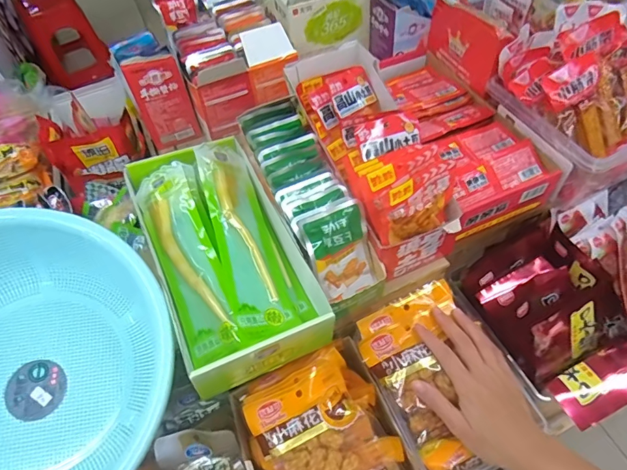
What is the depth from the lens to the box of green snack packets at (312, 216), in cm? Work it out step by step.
Opposite edges: (263, 104), (368, 298)
Real span across the view: about 24.7 cm
Span in the image = sqrt((368 - 263)^2 + (298 - 104)^2) = 221 px
Focal length: about 440 px
Depth = focal length * real span / span in the image = 440 * 24.7 / 221 = 49.2 cm
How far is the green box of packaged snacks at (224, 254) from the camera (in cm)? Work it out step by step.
Opposite edges: (191, 147), (265, 374)
Real span across the view: about 27.3 cm
Span in the image = sqrt((265 - 191)^2 + (374 - 147)^2) = 239 px
Depth = focal length * real span / span in the image = 440 * 27.3 / 239 = 50.3 cm
